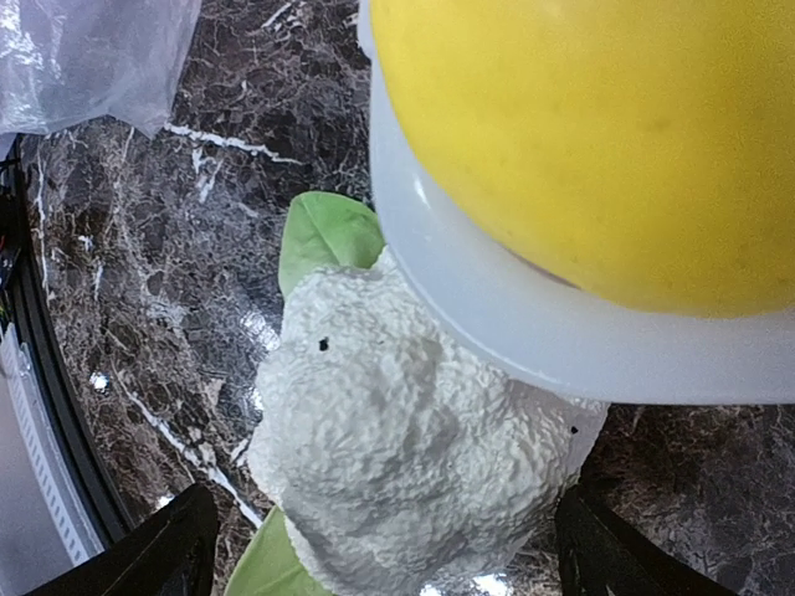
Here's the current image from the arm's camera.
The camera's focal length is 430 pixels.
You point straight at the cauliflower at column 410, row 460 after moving 5 mm right and 16 mm up.
